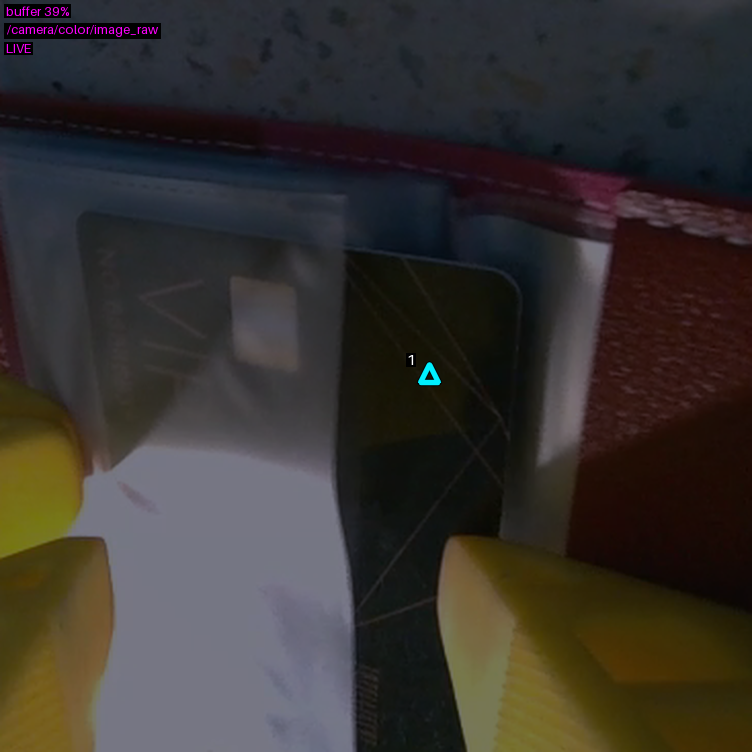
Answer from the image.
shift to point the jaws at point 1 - right by 1.5 cm and up by 2.7 cm
